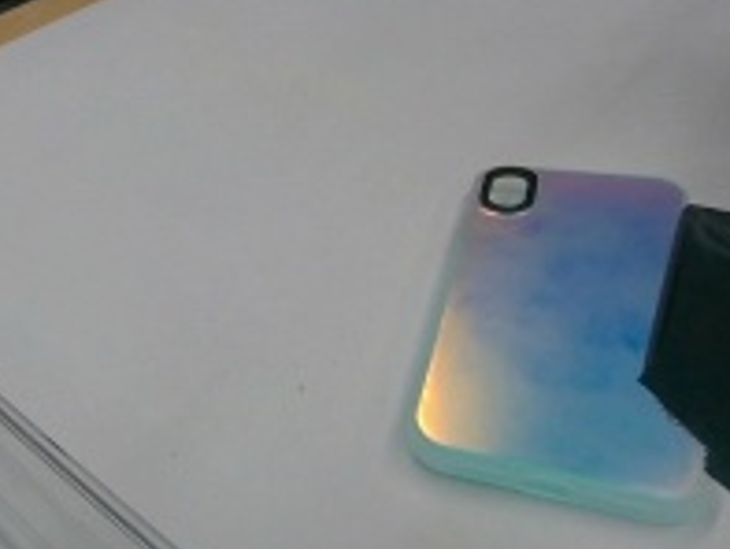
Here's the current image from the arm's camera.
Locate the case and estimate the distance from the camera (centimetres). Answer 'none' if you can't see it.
column 557, row 343, 26 centimeters
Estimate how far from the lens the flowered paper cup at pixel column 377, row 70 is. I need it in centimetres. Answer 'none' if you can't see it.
none
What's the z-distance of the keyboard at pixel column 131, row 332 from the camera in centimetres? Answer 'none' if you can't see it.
none
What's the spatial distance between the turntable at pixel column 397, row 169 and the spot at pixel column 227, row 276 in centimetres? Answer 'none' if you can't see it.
none
